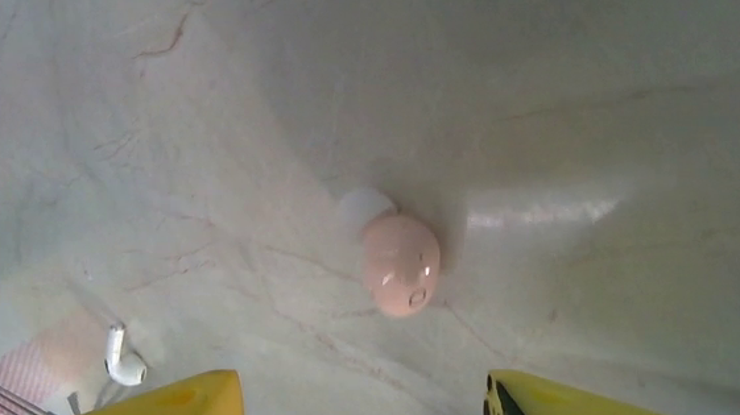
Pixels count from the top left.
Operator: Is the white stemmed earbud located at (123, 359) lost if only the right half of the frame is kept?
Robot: yes
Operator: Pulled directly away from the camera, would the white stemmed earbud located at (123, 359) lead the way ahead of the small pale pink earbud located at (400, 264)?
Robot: yes
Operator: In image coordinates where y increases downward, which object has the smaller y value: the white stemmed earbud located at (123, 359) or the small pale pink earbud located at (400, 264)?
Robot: the small pale pink earbud
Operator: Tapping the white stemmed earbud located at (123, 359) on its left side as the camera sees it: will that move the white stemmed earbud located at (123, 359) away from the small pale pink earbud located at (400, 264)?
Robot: no
